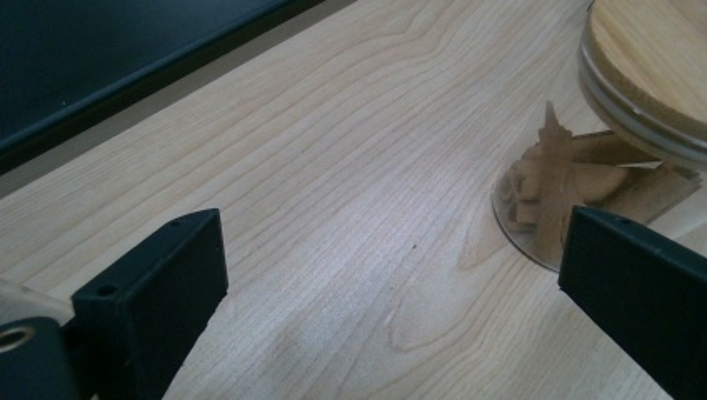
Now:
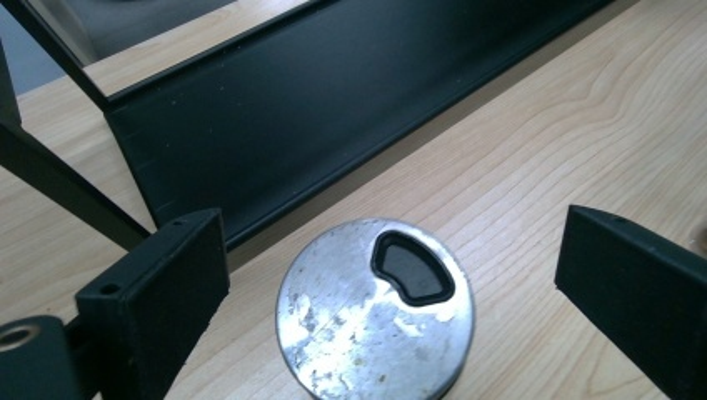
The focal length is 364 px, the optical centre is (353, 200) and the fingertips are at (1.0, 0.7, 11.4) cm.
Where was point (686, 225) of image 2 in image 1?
[489, 175]
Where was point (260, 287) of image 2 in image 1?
out of view
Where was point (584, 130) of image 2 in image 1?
[396, 67]
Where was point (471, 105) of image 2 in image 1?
[266, 42]
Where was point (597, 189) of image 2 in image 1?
[399, 134]
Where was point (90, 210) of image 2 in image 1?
out of view
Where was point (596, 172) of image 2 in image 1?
[401, 115]
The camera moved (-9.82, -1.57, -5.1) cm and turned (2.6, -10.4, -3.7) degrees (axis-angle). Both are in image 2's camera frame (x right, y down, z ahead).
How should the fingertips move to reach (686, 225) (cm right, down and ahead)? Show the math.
Match in image 1: (489, 175)
Lens distortion: small
Corrected for the turn = (489, 175) rotated by (-2.6, 10.4, 3.7) degrees = (571, 202)
Disparity in x = 571 - 686 = -115 px
Pixels from centre = 571 - 353 = 218 px
Depth = (focal length * move right - pixels from centre * move ahead) / disparity = (364 * (-9.82) - 218 * (-5.1)) / (-115) = (-3574.48 - (-1111.8)) / (-115) = -2462.68 / (-115) = 21.4 cm
Right of the camera ≈ 19.8 cm
Down from the camera ≈ 1.5 cm
Offset = (right, down, depth) - fingertips = (19.8, 1.5, 21.4) - (1.0, 0.7, 11.4) = (18.8, 0.8, 10.0) cm
Between the fingers? no
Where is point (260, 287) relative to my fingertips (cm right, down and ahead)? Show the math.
Match in image 1: out of view, so can't triangulate
Depth by eye ≈ 21.1 cm
Right of the camera = (x - centre x) * depth / focal length = (260 - 353) * 21.1 / 364 = -5.4 cm
Down from the camera = (y - centre y) * depth / focal length = (287 - 200) * 21.1 / 364 = 5.0 cm
Offset = (right, down, depth) - fingertips = (-5.4, 5.0, 21.1) - (1.0, 0.7, 11.4) = (-6.4, 4.3, 9.7) cm
Between the fingers? no
